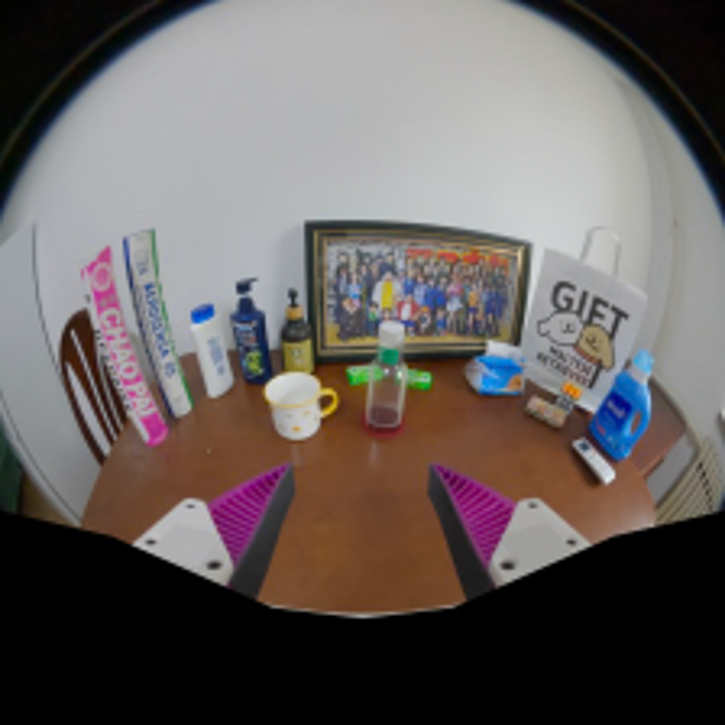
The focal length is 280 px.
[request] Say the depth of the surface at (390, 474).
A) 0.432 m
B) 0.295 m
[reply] A
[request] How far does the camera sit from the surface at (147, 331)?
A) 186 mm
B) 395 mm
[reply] B
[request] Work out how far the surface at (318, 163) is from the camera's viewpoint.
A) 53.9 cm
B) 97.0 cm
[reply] A
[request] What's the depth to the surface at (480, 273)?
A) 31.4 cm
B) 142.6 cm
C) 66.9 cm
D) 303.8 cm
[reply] C
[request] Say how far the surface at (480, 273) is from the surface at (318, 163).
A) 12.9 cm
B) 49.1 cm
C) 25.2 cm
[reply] B
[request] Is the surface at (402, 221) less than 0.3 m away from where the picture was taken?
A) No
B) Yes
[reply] A
